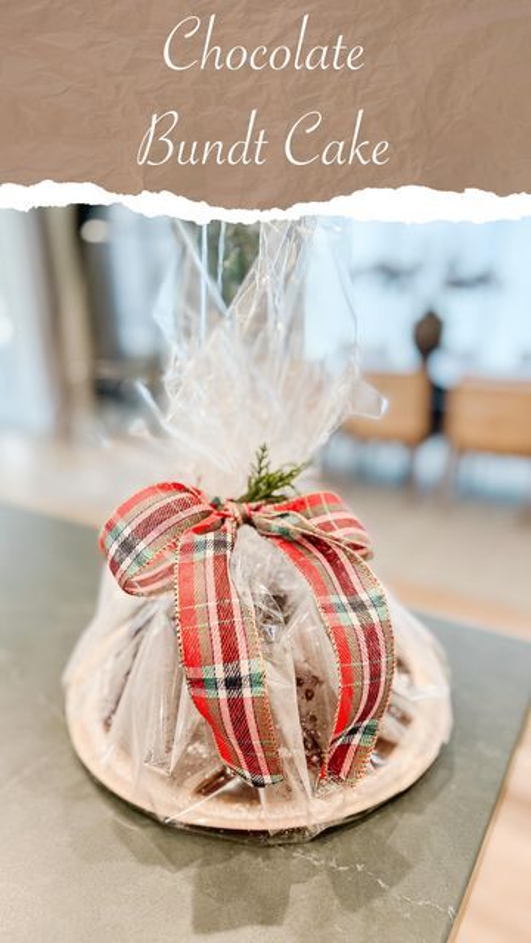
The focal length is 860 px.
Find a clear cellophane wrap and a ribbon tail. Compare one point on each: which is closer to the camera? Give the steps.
Clear cellophane wrap: pixel (216, 450), depth ≈ 74.5 cm
Ribbon tail: pixel (224, 657), depth ≈ 62.2 cm
Comparison: 62.2 < 74.5
Closer to the camera: ribbon tail
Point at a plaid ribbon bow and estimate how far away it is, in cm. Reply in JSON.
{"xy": [230, 624], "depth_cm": 63.1}
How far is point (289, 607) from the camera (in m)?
0.73
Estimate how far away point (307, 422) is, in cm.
77.1
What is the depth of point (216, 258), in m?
0.75
